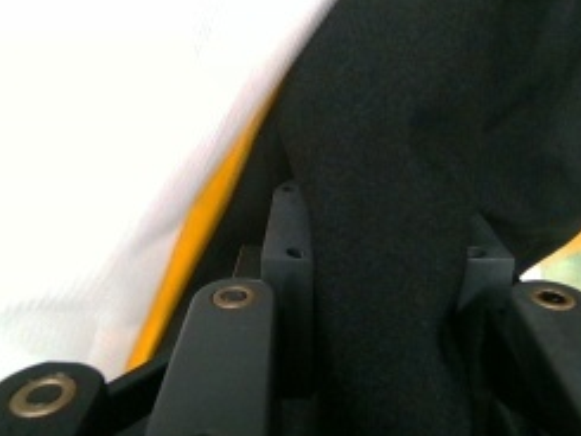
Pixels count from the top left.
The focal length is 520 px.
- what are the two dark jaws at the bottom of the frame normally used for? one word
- Gripping
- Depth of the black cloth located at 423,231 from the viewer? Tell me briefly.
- About 7.8 cm from the camera.
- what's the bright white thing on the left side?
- It looks like a piece of white fabric with a fine texture.
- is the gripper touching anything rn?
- Yes, there's black fabric bunched up between its fingers.
